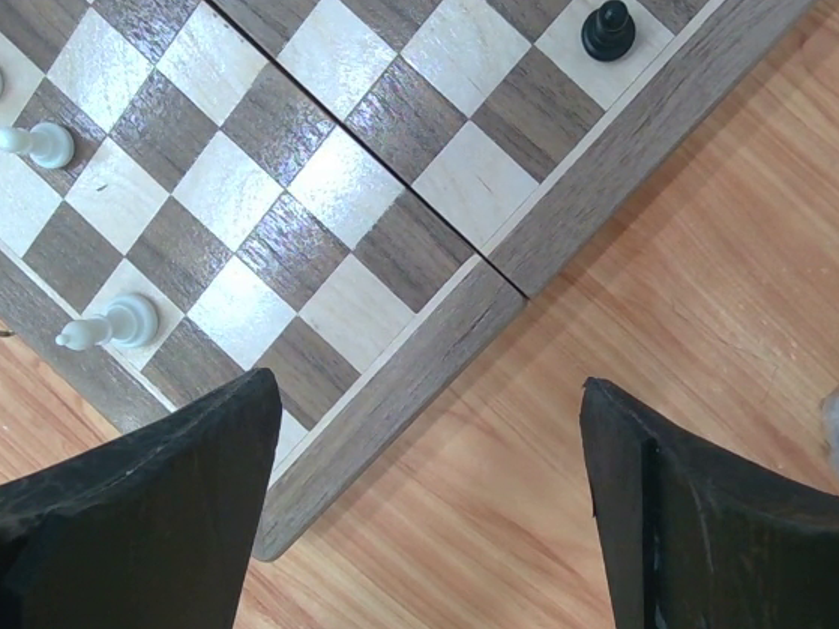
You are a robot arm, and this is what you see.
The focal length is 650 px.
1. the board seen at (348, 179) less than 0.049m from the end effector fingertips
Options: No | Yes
No
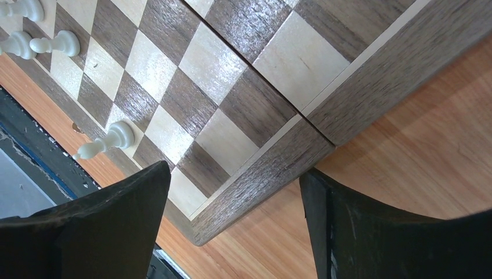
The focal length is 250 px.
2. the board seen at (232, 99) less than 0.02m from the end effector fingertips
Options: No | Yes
No
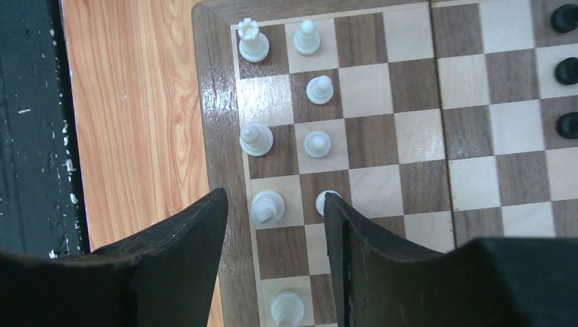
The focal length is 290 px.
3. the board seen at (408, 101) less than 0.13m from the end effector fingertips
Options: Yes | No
Yes
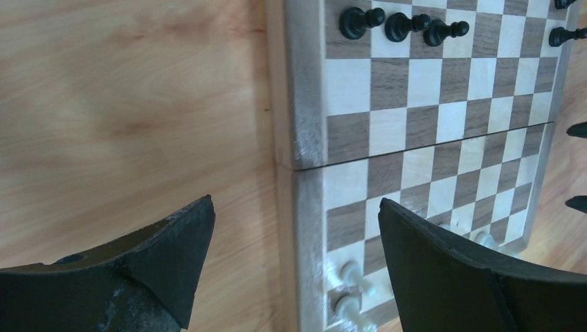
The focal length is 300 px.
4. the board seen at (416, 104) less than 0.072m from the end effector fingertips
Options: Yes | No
No
